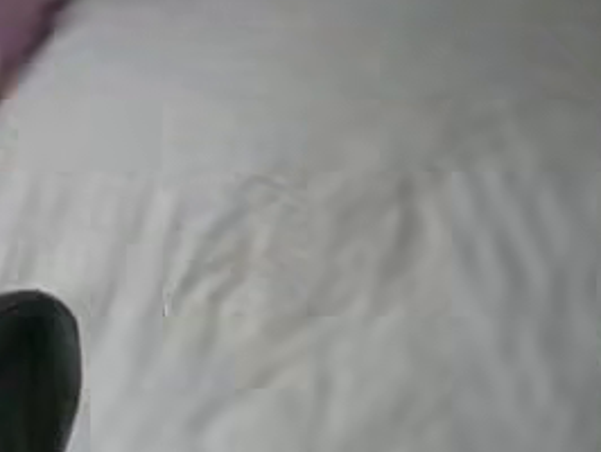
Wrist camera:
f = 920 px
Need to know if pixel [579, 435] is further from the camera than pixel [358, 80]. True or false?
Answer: False
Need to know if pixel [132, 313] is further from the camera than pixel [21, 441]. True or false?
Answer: True
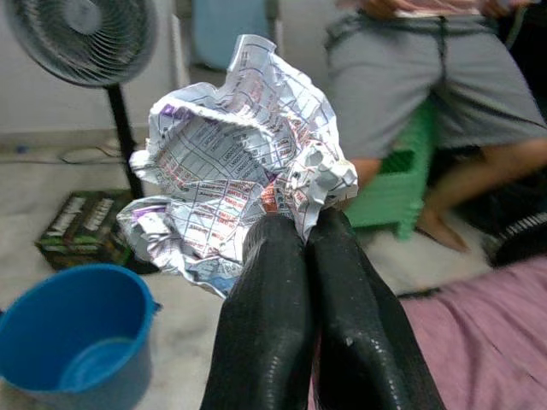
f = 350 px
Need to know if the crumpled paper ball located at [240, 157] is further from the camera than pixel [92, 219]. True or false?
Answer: False
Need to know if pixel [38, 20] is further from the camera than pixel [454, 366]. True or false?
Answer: True
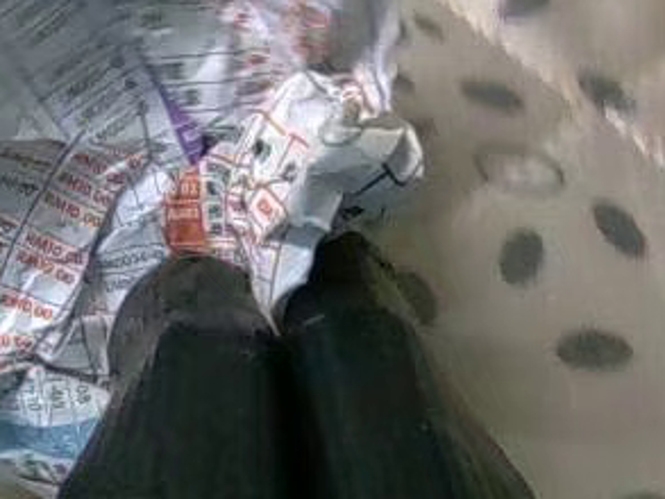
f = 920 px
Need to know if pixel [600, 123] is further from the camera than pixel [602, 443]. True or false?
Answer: True
